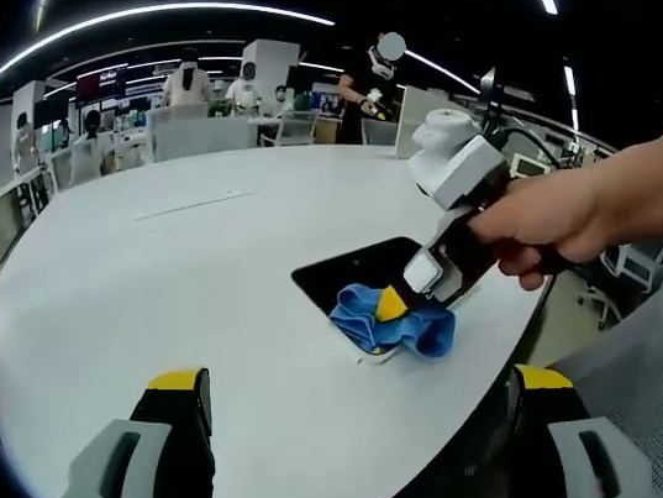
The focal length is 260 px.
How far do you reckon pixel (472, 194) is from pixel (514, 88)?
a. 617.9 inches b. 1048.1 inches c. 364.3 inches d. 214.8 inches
d
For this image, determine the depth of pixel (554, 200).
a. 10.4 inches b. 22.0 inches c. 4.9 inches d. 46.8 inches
c
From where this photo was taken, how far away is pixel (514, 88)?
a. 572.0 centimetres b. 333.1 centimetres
b
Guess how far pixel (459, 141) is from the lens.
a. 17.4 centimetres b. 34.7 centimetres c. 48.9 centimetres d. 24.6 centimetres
a
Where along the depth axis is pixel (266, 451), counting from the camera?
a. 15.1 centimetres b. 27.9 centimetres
a
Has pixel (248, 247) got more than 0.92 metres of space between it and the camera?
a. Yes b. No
b
